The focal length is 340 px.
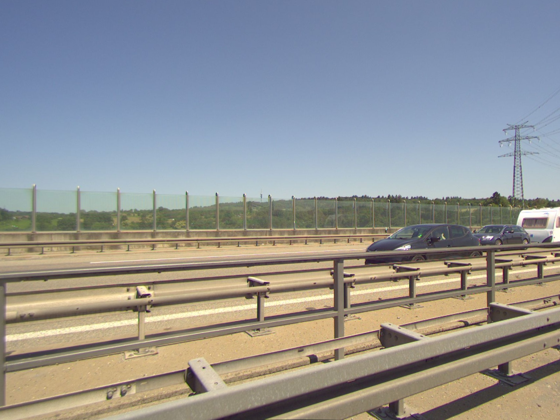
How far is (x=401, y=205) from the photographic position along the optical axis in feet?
106

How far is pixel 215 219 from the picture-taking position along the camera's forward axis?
24.0 meters

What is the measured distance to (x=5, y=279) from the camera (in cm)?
987

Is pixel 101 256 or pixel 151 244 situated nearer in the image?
pixel 101 256

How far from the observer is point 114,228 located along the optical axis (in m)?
21.2

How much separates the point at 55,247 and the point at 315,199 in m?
17.2

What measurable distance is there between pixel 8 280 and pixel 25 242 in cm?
1028

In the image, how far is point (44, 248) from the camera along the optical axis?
19.3 m

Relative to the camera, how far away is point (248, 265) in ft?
39.6

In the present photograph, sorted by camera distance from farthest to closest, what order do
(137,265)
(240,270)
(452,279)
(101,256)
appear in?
(101,256) > (137,265) > (240,270) > (452,279)

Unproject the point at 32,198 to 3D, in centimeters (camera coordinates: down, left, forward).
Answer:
(-57, 1316, 1931)

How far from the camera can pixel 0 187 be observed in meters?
18.8

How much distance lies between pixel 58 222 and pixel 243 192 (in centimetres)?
1103

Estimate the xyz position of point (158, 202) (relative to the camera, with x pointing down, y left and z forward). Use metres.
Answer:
(-0.44, 7.63, 22.19)

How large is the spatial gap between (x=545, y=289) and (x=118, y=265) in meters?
12.6

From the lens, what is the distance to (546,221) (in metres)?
22.2

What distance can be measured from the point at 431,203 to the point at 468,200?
238 inches

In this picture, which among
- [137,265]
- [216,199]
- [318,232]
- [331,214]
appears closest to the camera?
[137,265]

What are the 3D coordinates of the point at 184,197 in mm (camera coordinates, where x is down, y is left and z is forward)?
(-753, 6206, 22999)

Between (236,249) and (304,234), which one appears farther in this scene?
(304,234)

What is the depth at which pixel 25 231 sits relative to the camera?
752 inches

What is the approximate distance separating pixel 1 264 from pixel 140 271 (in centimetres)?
686

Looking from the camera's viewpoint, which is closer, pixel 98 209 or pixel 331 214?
pixel 98 209
